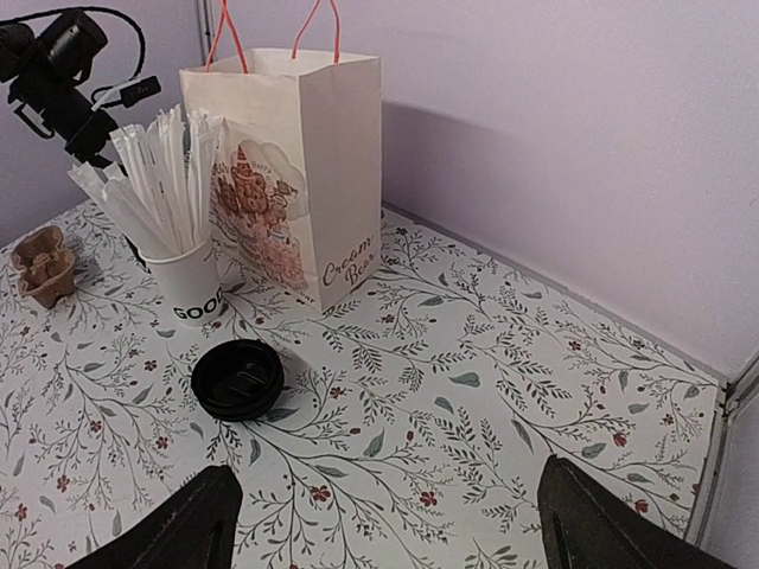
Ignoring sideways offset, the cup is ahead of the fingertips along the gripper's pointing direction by 11.7 inches.
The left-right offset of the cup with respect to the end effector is 8.1 inches left.
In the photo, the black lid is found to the left of the gripper.
